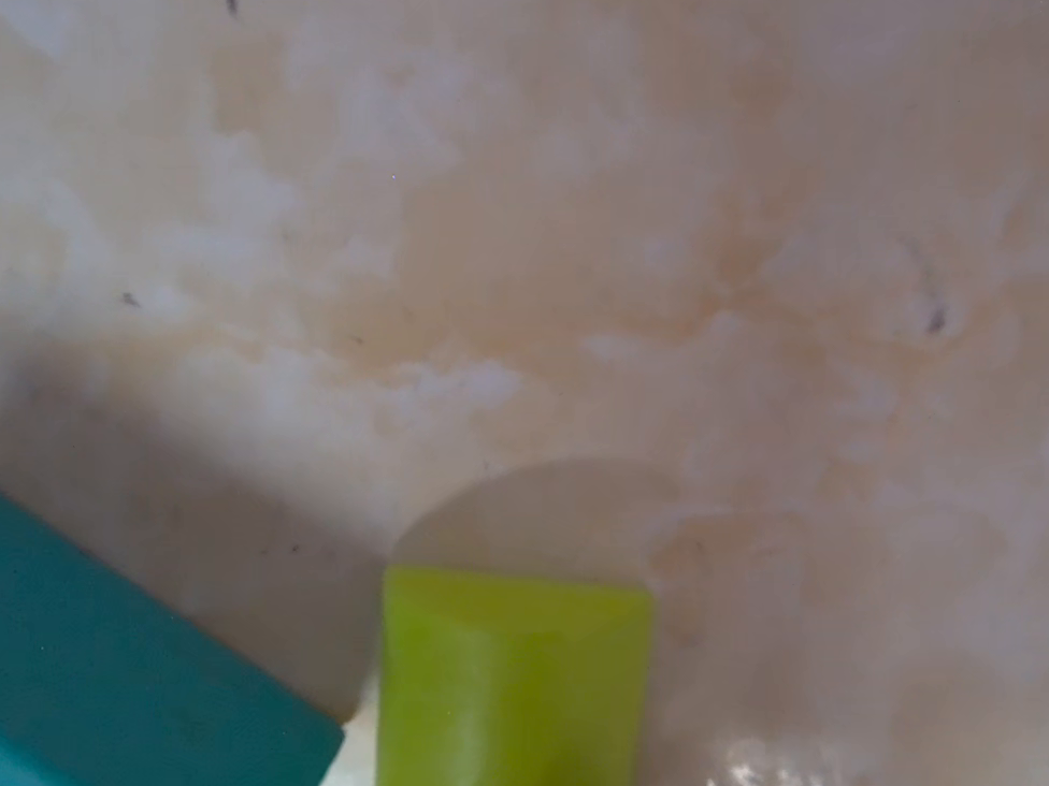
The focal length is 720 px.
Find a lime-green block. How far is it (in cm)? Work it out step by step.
Position in the image: (515, 661)
Opposite edges: (380, 713), (638, 739)
Span in the image = sqrt((638 - 380)**2 + (739 - 713)**2) = 259 px
Real span ~ 3.2 cm
Distance = focal length * real span / span in the image = 720 * 3.2 / 259 = 8.9 cm
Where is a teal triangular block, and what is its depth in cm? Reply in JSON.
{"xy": [56, 760], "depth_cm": 7.5}
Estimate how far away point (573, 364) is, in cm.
9.2
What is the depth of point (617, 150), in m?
0.087
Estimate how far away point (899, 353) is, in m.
0.092
